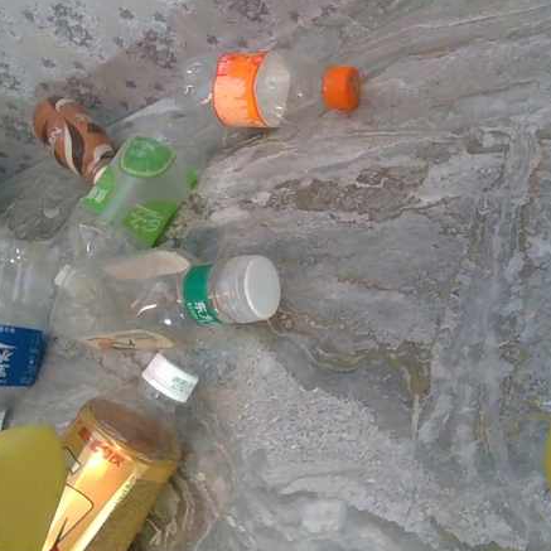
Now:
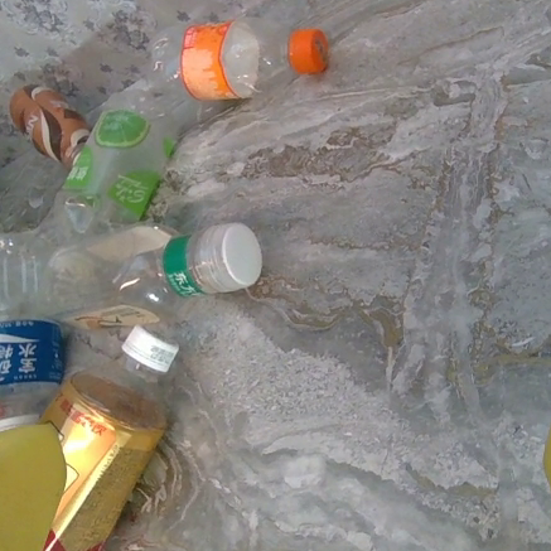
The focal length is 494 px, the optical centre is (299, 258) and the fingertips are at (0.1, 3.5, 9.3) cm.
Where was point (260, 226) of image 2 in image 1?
[285, 259]
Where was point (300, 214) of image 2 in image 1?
[327, 251]
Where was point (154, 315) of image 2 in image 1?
[169, 341]
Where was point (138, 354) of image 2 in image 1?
[159, 384]
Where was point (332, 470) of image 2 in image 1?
[353, 517]
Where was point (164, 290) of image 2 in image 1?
[181, 316]
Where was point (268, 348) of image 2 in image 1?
[289, 385]
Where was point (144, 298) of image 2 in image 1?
[160, 323]
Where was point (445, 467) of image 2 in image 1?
[471, 523]
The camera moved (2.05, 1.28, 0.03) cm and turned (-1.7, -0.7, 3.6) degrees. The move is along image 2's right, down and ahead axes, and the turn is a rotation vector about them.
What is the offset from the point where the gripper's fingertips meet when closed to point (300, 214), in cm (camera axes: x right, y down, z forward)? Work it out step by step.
In image 1: (327, 251)
Lens distortion: small
With the camera's turn undone = (327, 251) rotated by (1.7, 0.7, -3.6) degrees = (332, 234)
Parallax in x = 332 - 300 = 32 px
Pixels from centre = 332 - 299 = 33 px
Depth = (focal length · move right - pixels from centre · move ahead) / parallax = (494 · 2.05 - 33 · 0.03) / 32 = (1012.7 - 0.99) / 32 = 1011.71 / 32 = 31.6 cm
Right of the camera = (x - centre x) · depth / focal length = (300 - 299) · 31.6 / 494 = 0.1 cm
Down from the camera = (y - centre y) · depth / focal length = (214 - 258) · 31.6 / 494 = -2.8 cm
Offset = (right, down, depth) - fingertips = (0.1, -2.8, 31.6) - (0.1, 3.5, 9.3) = (0.0, -6.3, 22.3) cm
Between the fingers? no
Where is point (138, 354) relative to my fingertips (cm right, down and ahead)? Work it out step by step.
In image 1: (159, 384)
Lens distortion: small
With the camera's turn undone = (159, 384) rotated by (1.7, 0.7, -3.6) degrees = (174, 376)
Parallax in x = 174 - 138 = 36 px
Pixels from centre = 174 - 299 = -125 px
Depth = (focal length · move right - pixels from centre · move ahead) / parallax = (494 · 2.05 - (-125) · 0.03) / 36 = (1012.7 - (-3.75)) / 36 = 1016.45 / 36 = 28.2 cm
Right of the camera = (x - centre x) · depth / focal length = (138 - 299) · 28.2 / 494 = -9.2 cm
Down from the camera = (y - centre y) · depth / focal length = (354 - 258) · 28.2 / 494 = 5.5 cm
Offset = (right, down, depth) - fingertips = (-9.2, 5.5, 28.2) - (0.1, 3.5, 9.3) = (-9.3, 2.0, 18.9) cm
Between the fingers? no
